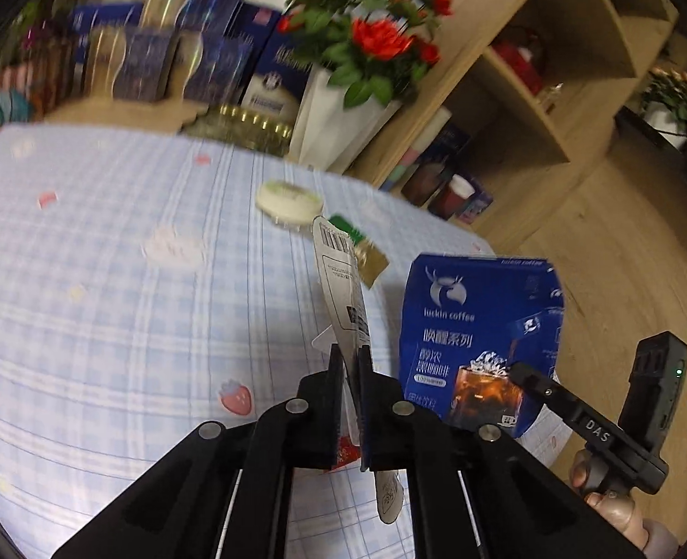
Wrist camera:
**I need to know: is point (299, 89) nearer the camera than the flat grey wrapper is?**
no

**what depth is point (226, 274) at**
10.0 inches from the camera.

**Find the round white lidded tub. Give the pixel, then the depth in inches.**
(289, 199), 12.4 inches

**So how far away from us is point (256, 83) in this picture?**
20.5 inches, roughly.

